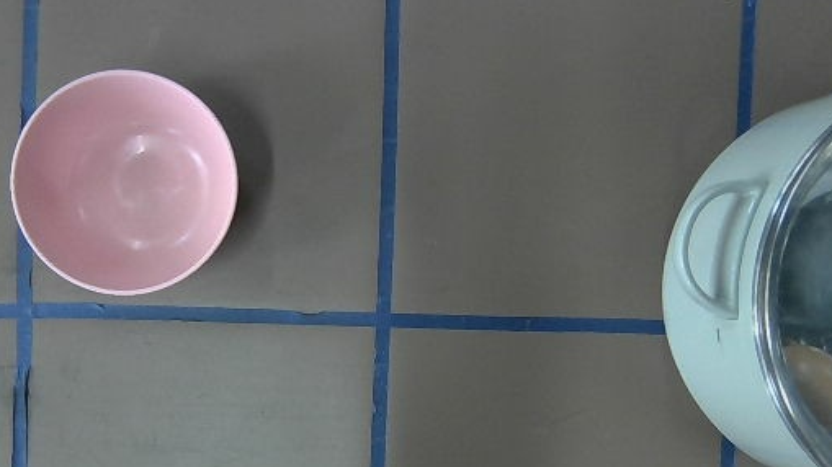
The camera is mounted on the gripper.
Input: Find the depth of the pink bowl. Answer in mm. Reply in plain English.
Output: Looks like 500 mm.
Input: Check whether the pink bowl measures more than 90 mm from side to side.
Output: Yes
